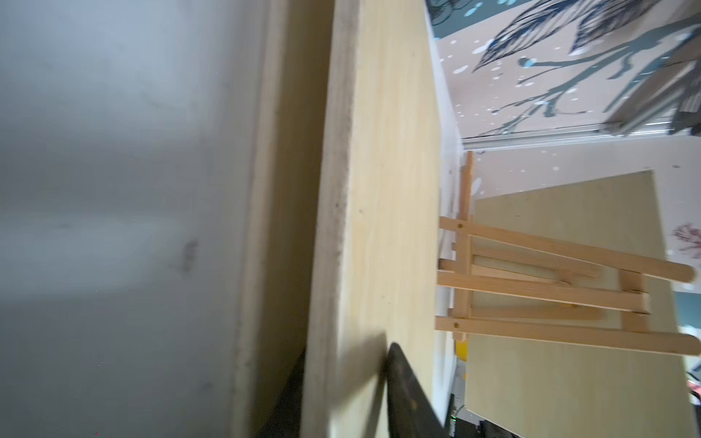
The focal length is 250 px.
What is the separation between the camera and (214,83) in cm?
7.1

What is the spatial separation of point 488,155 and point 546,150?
166 mm

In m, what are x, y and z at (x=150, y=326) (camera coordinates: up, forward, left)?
(-0.025, 0.061, 0.049)

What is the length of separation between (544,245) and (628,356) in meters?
0.232

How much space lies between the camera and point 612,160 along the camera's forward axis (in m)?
0.729

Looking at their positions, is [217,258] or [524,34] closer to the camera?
[217,258]

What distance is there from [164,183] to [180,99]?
0.83 inches

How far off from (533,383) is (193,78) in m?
0.629

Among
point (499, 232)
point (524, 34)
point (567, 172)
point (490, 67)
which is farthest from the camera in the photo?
point (567, 172)

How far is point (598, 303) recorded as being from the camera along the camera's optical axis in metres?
0.288

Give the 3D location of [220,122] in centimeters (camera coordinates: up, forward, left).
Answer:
(2.7, 7.3, 3.9)

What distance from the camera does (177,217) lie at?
2.55 inches

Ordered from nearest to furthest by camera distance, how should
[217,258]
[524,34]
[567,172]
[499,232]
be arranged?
[217,258], [499,232], [524,34], [567,172]

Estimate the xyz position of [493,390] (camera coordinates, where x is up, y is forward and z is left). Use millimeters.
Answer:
(-323, 503, -287)

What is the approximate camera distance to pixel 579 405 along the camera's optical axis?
406 millimetres

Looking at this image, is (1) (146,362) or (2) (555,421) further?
(2) (555,421)

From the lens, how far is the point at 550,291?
30.8cm

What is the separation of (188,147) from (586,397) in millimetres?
611

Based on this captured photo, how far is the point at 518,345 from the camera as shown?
0.491m

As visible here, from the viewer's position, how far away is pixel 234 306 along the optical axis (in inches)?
3.17

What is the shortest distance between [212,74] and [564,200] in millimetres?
638

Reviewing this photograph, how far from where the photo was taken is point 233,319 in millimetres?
80
